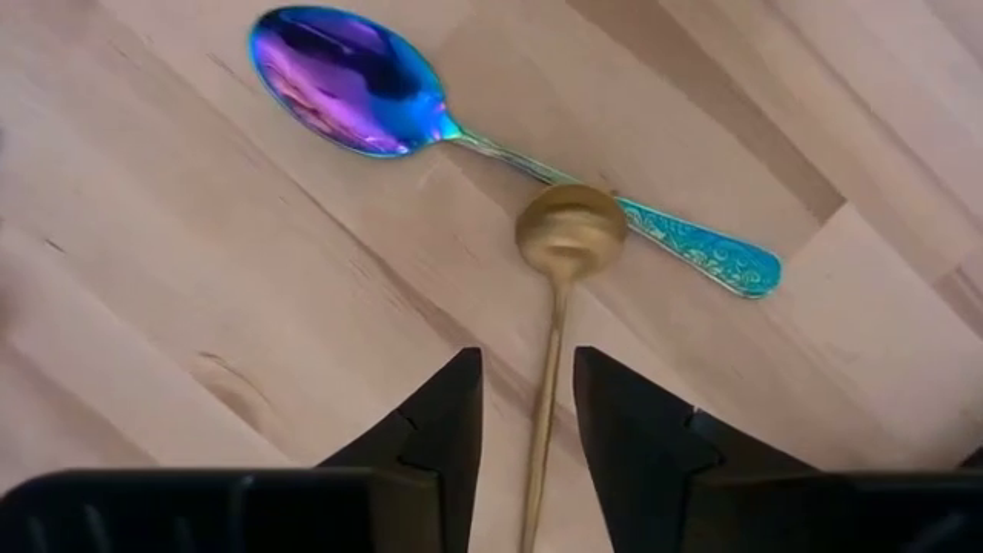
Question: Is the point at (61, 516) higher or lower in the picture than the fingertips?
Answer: lower

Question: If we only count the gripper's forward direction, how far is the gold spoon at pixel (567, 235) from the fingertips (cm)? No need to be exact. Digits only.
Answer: 8

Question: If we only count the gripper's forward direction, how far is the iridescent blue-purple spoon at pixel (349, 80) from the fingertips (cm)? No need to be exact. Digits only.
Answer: 8

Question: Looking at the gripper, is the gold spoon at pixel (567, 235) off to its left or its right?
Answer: right

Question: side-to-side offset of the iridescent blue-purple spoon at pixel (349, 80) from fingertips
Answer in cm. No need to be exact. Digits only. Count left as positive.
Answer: +6

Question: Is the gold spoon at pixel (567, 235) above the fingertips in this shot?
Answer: yes

